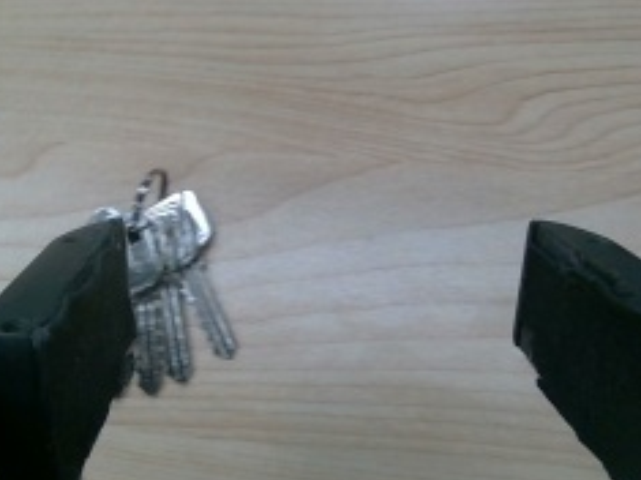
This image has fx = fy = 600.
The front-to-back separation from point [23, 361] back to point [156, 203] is 0.117 meters.
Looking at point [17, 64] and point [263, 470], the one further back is point [17, 64].
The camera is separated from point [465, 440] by 0.160 meters.
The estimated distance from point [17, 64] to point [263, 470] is 0.159 meters.
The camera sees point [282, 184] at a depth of 0.184 meters.
